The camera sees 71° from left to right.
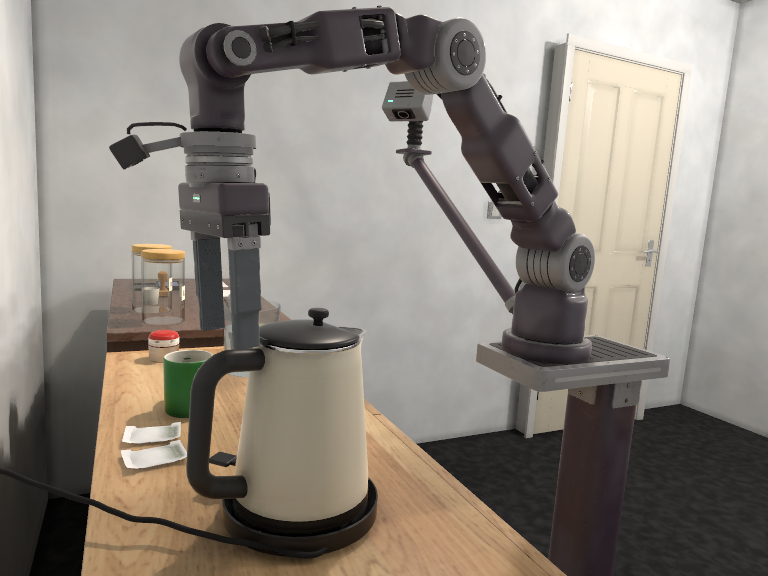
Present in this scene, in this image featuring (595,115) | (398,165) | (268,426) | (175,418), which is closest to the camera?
(268,426)

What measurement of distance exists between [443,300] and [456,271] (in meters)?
0.158

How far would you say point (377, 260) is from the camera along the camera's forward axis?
2493 mm

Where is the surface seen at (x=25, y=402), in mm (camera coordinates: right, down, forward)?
(-1076, 344, 1628)

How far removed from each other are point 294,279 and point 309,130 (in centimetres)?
63.0

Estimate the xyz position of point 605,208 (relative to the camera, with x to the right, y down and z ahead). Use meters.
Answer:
(1.186, -0.426, 2.904)

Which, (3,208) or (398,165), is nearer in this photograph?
(3,208)

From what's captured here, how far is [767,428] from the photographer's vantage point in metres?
3.119

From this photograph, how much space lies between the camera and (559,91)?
269.1 centimetres

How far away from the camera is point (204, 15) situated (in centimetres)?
202.5

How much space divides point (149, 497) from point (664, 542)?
204.6 cm

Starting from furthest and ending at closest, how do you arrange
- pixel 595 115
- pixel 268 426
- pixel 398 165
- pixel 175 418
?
pixel 595 115 → pixel 398 165 → pixel 175 418 → pixel 268 426

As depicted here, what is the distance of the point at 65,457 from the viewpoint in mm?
2069

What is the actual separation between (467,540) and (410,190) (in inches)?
80.22

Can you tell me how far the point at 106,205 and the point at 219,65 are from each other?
1769mm

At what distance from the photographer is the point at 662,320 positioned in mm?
3402

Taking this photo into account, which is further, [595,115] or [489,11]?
[595,115]

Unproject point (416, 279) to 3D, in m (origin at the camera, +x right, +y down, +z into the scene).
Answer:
(0.156, -0.041, 2.598)

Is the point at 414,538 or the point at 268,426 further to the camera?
the point at 414,538

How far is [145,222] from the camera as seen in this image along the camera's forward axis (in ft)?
6.740

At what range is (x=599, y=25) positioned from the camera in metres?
2.817

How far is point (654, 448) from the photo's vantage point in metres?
2.873

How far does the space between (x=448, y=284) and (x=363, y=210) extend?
1.919 feet
